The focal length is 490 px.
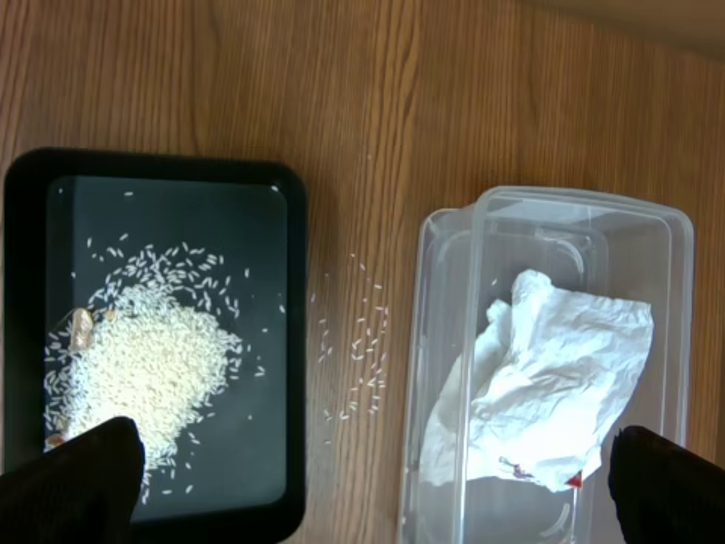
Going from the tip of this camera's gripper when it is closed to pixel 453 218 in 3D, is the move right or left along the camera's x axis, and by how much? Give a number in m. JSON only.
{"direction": "right", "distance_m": 0.072}

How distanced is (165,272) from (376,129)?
0.666ft

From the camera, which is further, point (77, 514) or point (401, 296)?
point (401, 296)

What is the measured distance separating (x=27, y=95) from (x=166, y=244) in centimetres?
13.5

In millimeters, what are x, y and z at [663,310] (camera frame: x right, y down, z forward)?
(241, 31, 381)

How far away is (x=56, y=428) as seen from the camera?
34.5 cm

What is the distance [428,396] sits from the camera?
0.415 metres

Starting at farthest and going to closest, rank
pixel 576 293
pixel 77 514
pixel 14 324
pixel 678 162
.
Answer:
pixel 678 162, pixel 576 293, pixel 14 324, pixel 77 514

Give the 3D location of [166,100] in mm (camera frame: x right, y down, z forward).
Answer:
(-145, -127, 369)

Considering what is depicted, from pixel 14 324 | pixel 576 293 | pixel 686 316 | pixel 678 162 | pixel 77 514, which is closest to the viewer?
pixel 77 514

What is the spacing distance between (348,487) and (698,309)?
405 millimetres

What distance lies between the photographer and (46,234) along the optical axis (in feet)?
1.132

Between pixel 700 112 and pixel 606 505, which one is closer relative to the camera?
pixel 606 505

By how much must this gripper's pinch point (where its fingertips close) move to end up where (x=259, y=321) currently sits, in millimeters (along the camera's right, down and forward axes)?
(-82, 4, 288)

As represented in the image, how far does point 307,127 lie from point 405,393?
234 mm

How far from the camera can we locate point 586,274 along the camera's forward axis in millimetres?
457

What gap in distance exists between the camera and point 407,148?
41.8 cm

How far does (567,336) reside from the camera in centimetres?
39.6

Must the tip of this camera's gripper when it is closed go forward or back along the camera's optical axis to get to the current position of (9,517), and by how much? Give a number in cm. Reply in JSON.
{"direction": "back", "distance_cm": 3.1}

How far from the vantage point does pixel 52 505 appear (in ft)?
0.234

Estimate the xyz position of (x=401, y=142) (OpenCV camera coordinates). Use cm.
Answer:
(3.3, -11.0, 41.7)

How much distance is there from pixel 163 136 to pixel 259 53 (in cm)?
9.9

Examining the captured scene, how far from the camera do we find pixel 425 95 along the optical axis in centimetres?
42.3

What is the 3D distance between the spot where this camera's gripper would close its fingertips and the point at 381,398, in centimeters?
32.4

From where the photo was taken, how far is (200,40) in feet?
1.231

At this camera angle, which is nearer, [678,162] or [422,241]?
[422,241]

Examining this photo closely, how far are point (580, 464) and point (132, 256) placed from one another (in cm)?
38.8
